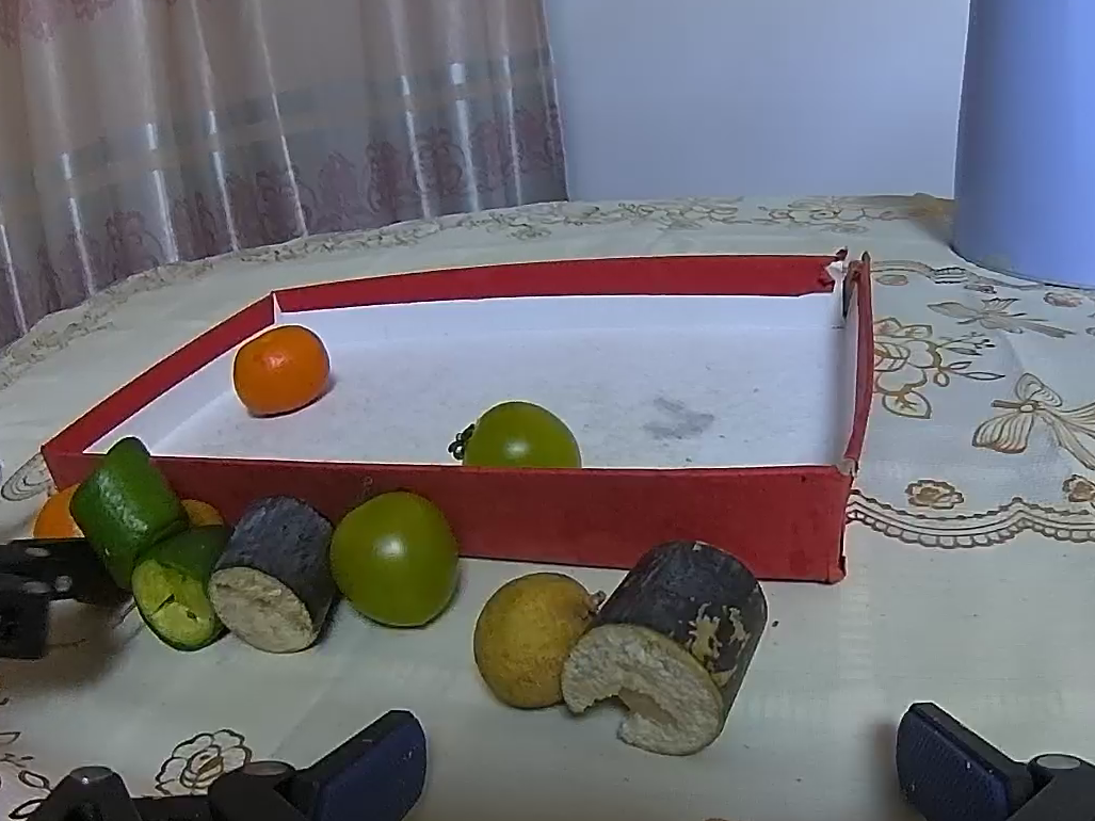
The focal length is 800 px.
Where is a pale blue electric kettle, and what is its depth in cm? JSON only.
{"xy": [1069, 182], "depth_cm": 40.0}
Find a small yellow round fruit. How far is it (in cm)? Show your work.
Pixel: (536, 616)
Opposite edges: (501, 701), (554, 572)
Size in pixels = √((554 - 501)² + (701 - 572)²) = 139 px
Real size ≈ 3.2 cm
Depth = focal length · real size / size in pixels = 800 · 3.2 / 139 = 18.4 cm
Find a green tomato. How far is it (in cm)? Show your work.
Pixel: (393, 548)
Opposite edges: (366, 502), (427, 623)
Size in pixels = √((427 - 366)² + (623 - 502)²) = 136 px
Real size ≈ 3.6 cm
Depth = focal length · real size / size in pixels = 800 · 3.6 / 136 = 21.2 cm
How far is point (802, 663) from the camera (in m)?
0.186
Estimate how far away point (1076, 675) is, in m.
0.172
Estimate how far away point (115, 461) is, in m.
0.198
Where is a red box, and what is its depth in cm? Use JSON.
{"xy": [713, 385], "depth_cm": 31.7}
